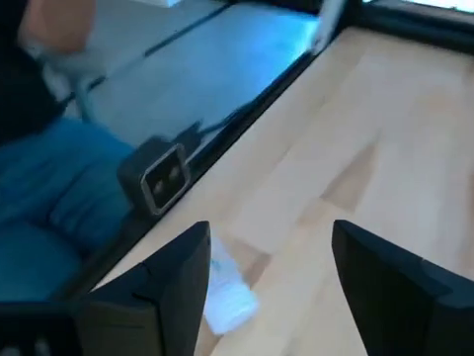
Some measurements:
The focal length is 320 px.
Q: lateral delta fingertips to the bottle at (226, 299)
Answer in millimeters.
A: 23 mm to the left
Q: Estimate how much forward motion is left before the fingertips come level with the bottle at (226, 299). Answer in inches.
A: Approximately 2.4 in
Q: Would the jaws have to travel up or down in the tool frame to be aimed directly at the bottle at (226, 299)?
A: Down
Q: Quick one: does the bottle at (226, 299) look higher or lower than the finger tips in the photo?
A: Lower
